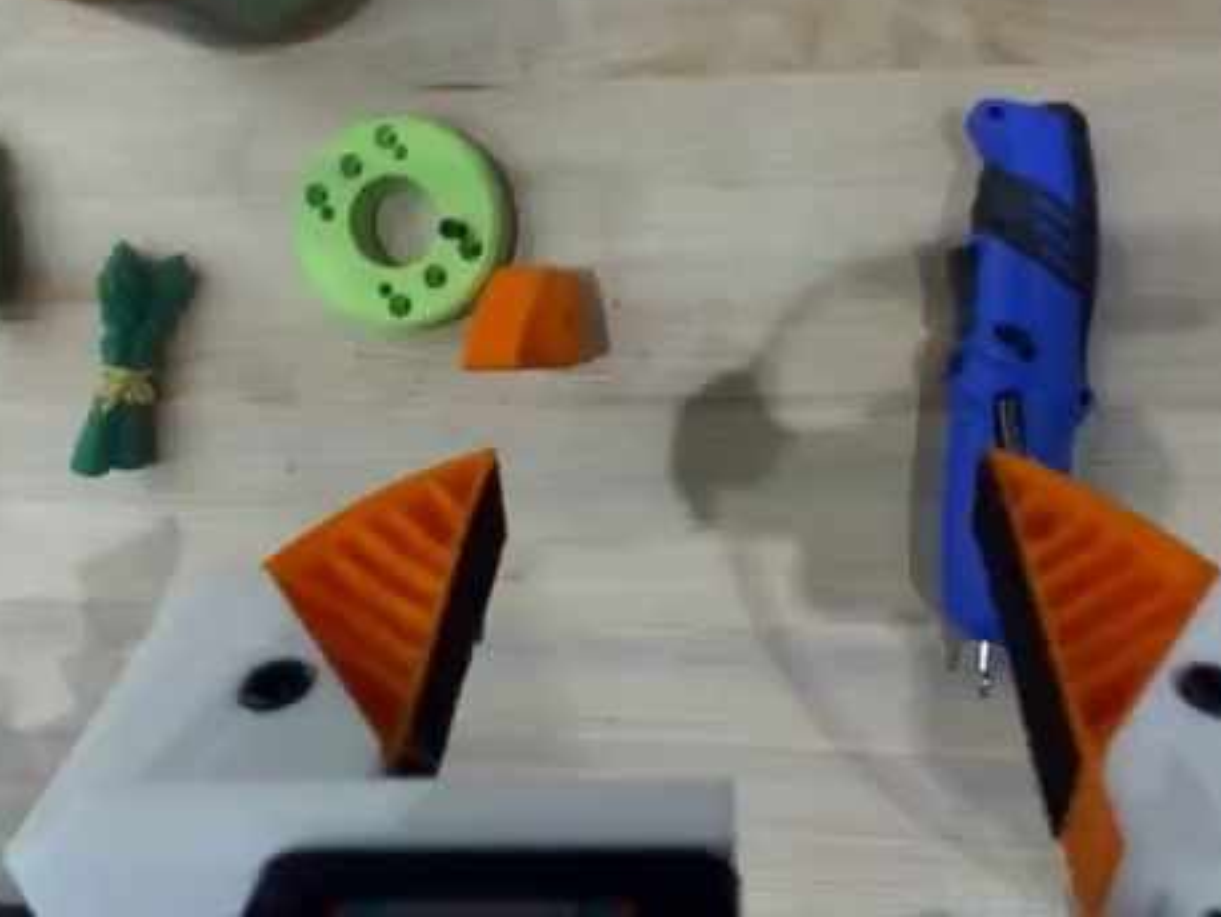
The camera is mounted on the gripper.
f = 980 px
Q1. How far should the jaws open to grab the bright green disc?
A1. 9.1 centimeters

